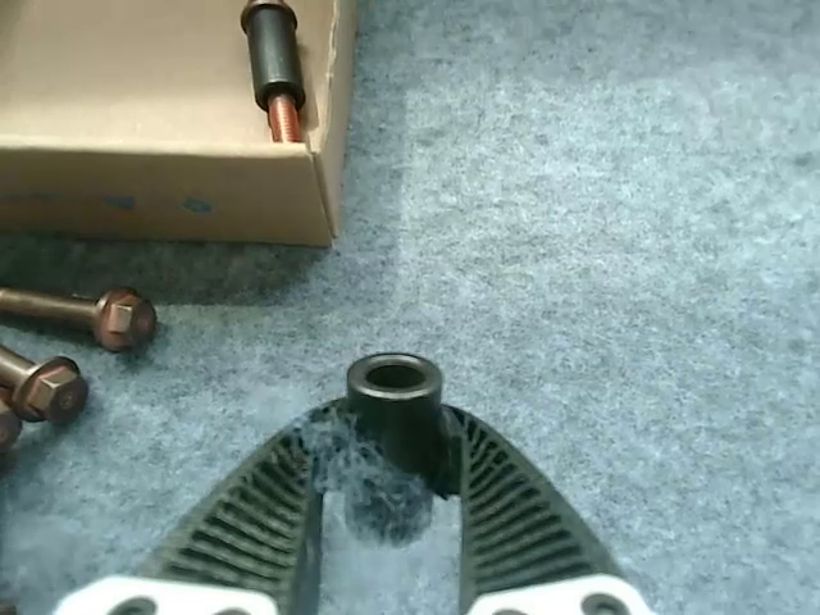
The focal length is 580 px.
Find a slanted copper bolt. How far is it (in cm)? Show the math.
Location: (49, 391)
Edge pixels: (35, 421), (45, 361)
Size in the image = sqrt((45 - 35)^2 + (421 - 361)^2) = 61 px
Physical size ≈ 1.7 cm
Depth = focal length * physical size / size in the image = 580 * 1.7 / 61 = 16.2 cm
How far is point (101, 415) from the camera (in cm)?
17.7
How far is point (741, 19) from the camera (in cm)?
24.5
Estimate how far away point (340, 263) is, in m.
0.198
